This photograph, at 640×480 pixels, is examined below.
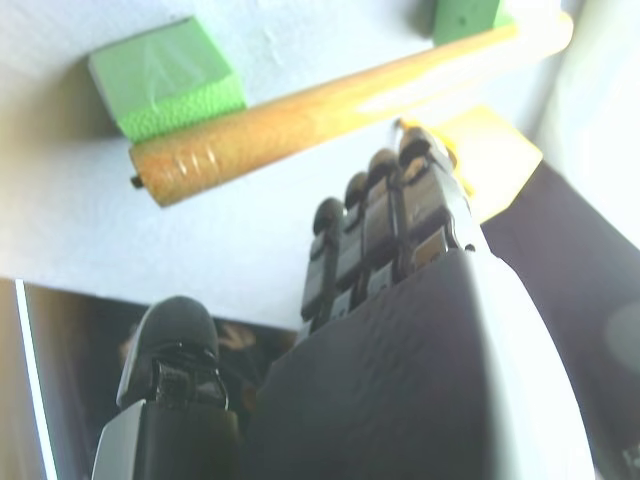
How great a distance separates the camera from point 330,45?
237 millimetres

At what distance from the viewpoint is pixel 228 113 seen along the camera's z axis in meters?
0.161

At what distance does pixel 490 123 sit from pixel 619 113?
20.8cm

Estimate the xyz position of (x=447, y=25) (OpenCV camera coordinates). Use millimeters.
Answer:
(84, -184, 261)

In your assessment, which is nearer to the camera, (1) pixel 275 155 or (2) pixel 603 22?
(1) pixel 275 155

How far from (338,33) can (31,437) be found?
567 mm

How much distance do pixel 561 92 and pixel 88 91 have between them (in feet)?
2.039

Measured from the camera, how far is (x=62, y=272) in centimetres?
27.3

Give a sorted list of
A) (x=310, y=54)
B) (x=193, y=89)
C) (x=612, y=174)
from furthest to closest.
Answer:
(x=612, y=174), (x=310, y=54), (x=193, y=89)

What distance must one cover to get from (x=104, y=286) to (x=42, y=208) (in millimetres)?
113

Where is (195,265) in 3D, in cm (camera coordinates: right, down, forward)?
(-16.2, 1.1, 36.3)

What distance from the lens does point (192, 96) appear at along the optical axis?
149 mm

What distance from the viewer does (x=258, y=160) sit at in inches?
6.36

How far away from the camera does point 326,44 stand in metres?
0.235

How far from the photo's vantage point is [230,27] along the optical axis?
19.3 cm

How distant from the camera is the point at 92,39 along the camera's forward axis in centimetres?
16.3

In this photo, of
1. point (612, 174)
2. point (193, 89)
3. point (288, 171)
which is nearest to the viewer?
point (193, 89)

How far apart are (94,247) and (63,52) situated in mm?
158

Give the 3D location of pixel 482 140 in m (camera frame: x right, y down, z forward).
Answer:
(0.168, -0.138, 0.395)

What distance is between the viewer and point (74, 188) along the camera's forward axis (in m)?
0.221

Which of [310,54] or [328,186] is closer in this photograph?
[310,54]

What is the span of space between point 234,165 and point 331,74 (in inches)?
5.75

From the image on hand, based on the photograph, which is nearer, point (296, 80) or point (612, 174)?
point (296, 80)
